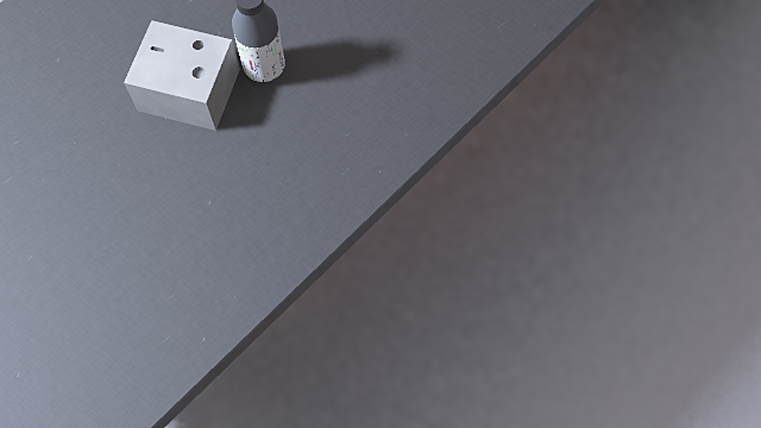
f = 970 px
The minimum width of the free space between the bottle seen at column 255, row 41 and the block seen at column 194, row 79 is 6 mm.
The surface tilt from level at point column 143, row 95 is 90 degrees.
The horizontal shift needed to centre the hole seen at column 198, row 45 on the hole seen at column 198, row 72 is 37 mm.
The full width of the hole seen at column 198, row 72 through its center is 15 mm.
